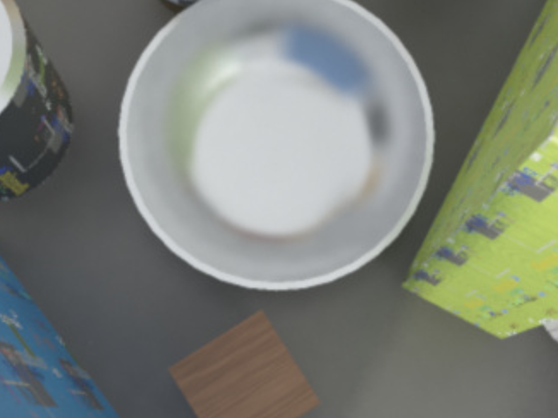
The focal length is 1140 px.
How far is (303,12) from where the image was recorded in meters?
0.513

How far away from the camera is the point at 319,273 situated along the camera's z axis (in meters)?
0.485

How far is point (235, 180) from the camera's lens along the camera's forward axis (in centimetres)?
52.0

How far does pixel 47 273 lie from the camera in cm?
51.5

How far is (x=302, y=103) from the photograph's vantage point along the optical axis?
0.527 meters

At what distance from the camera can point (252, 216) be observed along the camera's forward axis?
1.695 feet
